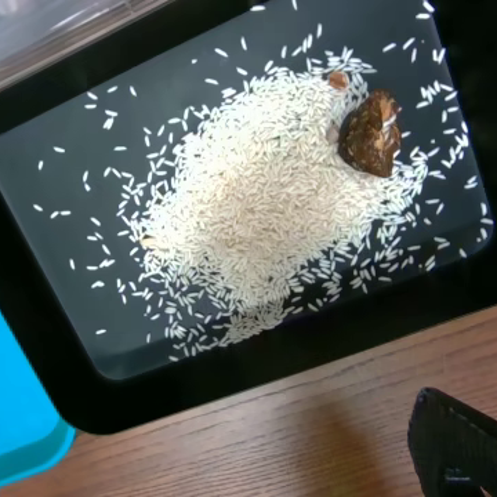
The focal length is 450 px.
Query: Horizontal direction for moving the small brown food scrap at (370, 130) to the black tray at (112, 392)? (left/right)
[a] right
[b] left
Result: b
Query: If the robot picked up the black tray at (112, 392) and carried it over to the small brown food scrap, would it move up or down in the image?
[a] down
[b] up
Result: b
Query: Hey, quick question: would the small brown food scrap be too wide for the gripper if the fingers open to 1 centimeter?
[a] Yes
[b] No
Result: a
